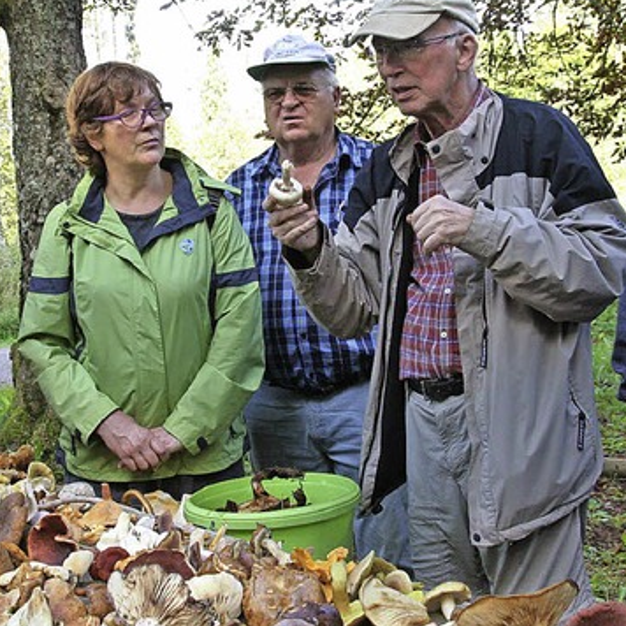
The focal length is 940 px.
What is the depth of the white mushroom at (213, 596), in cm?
156.2
